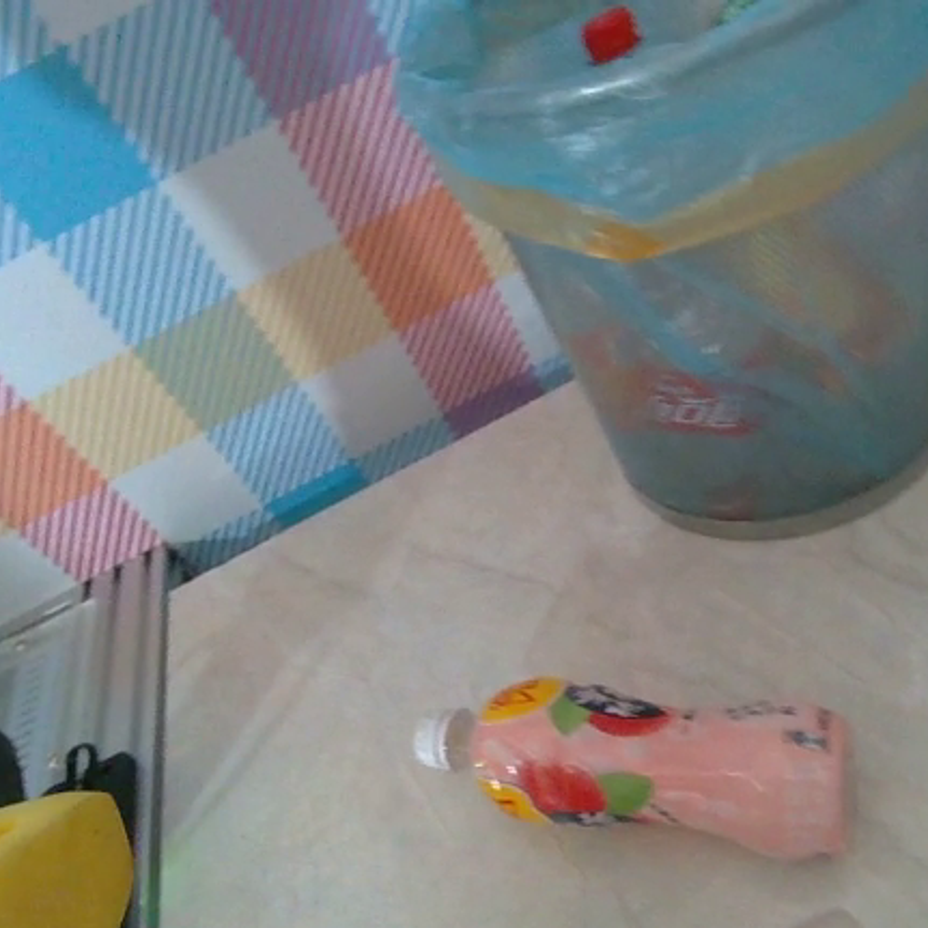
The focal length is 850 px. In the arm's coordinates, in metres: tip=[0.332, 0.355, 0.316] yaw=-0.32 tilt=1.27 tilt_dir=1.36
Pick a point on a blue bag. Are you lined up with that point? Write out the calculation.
Blue bag: pixel (720, 130)
Where the gripper would land, going straight down: below the image
Offset right in the image: about 0.052 m
Offset up in the image: about 0.267 m
Image right, in the arm's axes = (cos(yaw), sin(yaw)) = (cos(-0.32), sin(-0.32)) = (0.949, -0.315)
Image up, in the arm's axes = (-sin(yaw), cos(yaw)) = (0.315, 0.949)
Move = offset right * image right + offset up * image up = 0.052 * (0.949, -0.315) + 0.267 * (0.315, 0.949) = (0.133, 0.237) m
New position = tip + move = (0.332, 0.355) + (0.133, 0.237) = (0.465, 0.592) m
Length of the move = sqrt(0.133^2 + 0.237^2) = 0.272 m
Lined up (within 0.02 m)? 0.272 >= 0.02, so no
